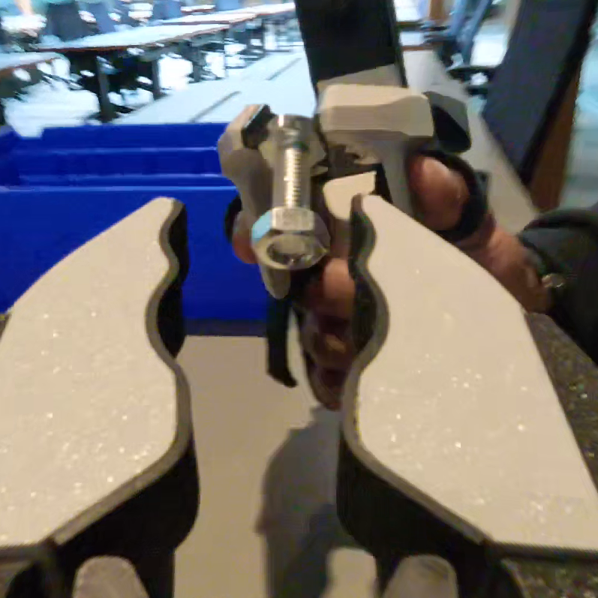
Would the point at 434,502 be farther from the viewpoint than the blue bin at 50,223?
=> No
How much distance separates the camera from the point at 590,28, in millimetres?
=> Depth: 799 millimetres.
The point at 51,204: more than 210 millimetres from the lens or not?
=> Yes
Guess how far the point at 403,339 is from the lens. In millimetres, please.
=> Looks like 92 millimetres.
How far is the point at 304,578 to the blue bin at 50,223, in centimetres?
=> About 27.5 centimetres apart.
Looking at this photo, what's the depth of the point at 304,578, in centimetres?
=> 25.1 centimetres, roughly.
